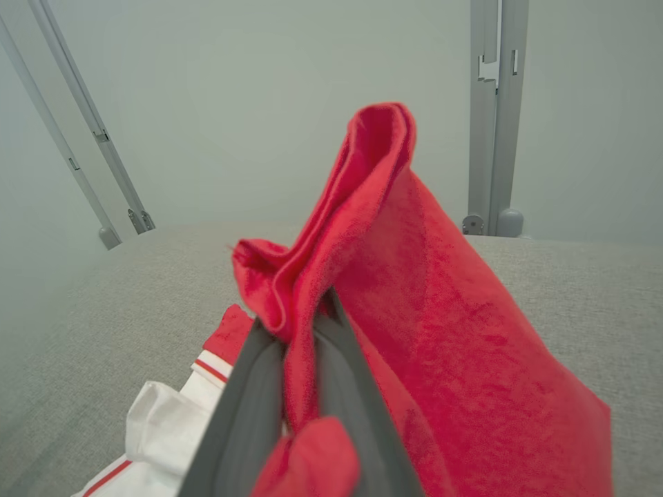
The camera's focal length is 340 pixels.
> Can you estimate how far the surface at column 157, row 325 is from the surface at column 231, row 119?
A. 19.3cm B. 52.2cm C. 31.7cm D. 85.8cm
B. 52.2cm
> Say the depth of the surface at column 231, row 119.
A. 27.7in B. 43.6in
A. 27.7in
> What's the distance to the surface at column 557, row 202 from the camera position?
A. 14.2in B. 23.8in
B. 23.8in
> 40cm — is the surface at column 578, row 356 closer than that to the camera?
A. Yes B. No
A. Yes
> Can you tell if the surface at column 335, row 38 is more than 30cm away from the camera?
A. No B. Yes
B. Yes
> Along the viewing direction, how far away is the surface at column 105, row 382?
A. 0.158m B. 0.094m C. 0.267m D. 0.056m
C. 0.267m
